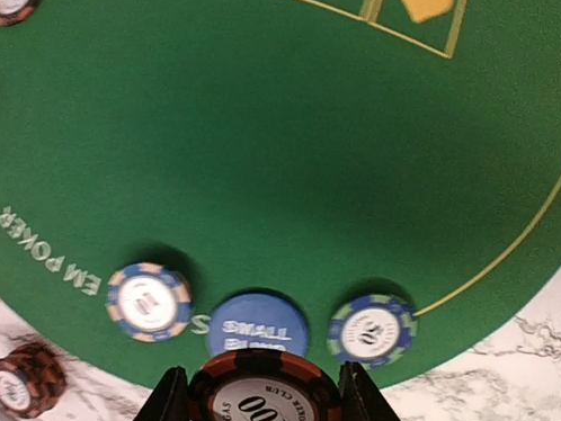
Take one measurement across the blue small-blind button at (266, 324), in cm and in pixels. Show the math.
True size ~ 4.7 cm
Endpoints: (208, 324), (306, 324)
Size in the image = 306 - 208 = 98 px
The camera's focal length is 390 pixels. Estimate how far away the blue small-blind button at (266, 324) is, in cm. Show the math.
Distance = focal length * true size / size in the image = 390 * 4.7 / 98 = 18.7 cm
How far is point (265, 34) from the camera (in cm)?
17.0
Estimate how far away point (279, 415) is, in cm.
8.6
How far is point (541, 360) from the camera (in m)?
0.178
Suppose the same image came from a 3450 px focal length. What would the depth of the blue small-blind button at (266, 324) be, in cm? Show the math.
Distance = focal length * true size / size in the image = 3450 * 4.7 / 98 = 165.5 cm
